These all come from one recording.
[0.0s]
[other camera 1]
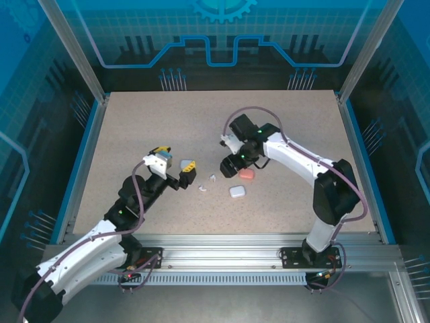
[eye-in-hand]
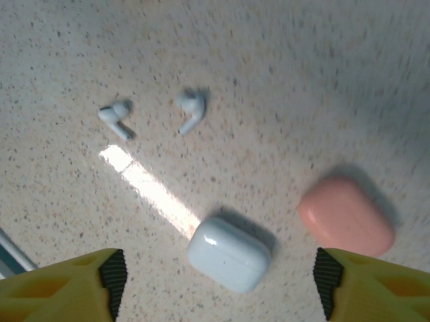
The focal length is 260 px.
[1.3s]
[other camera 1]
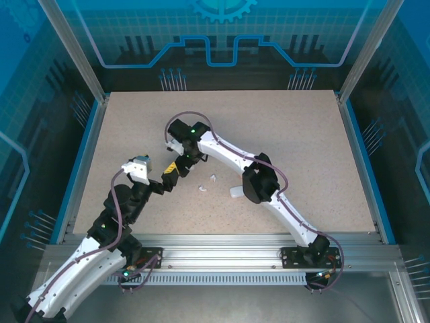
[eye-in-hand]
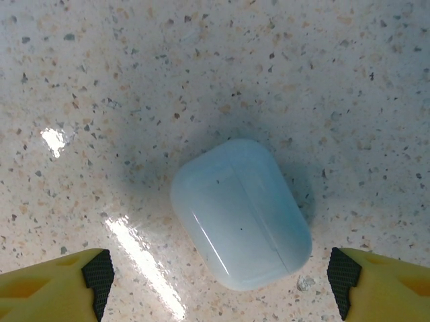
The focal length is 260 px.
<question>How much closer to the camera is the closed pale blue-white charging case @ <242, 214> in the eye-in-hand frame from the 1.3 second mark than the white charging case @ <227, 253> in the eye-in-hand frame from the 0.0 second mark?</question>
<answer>9.0 cm</answer>
